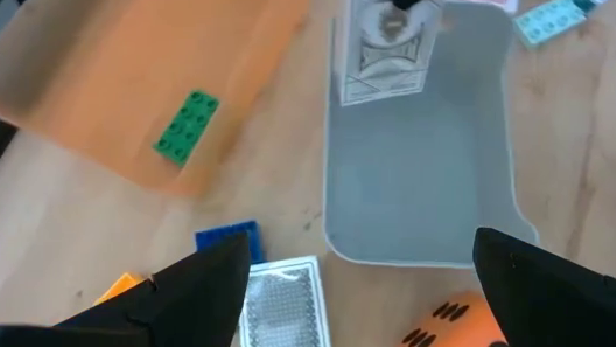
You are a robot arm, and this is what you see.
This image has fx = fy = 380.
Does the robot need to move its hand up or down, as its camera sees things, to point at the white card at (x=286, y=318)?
down
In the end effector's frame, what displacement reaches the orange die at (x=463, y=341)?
0.071 m to the right, 0.112 m down and 0.078 m forward
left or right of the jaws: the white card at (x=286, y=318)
left
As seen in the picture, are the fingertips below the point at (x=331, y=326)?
no
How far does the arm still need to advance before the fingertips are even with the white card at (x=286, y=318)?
around 0.131 m
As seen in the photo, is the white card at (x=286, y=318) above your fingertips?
no
